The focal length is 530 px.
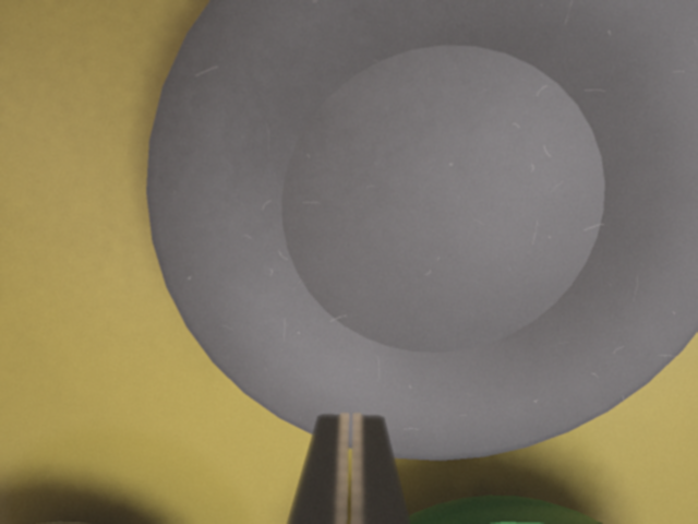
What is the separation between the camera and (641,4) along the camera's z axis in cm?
15.2

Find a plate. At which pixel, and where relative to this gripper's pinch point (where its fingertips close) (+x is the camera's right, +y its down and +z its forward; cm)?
(433,209), offset (3.0, -4.8, 9.4)

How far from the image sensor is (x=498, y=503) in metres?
0.21

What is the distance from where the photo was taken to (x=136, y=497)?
25.5 cm

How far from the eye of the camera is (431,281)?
0.20m

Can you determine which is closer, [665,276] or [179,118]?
[179,118]

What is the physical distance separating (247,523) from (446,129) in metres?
0.21

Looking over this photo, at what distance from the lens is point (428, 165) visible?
18.2cm

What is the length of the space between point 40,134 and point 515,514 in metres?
0.22

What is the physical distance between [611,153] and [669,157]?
0.68 inches

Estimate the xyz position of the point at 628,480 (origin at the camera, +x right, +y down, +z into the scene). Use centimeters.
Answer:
(12.8, 10.0, 24.2)

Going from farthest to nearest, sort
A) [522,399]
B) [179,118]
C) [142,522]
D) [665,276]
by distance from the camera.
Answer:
[142,522]
[522,399]
[665,276]
[179,118]

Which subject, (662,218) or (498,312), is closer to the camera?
(662,218)

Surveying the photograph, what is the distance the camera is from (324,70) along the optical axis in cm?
16.8

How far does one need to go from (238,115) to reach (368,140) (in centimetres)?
4.4

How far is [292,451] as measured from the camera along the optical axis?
0.24m

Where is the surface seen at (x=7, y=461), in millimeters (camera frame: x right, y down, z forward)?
(-161, 93, 248)

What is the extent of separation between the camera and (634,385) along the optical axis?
0.655 feet
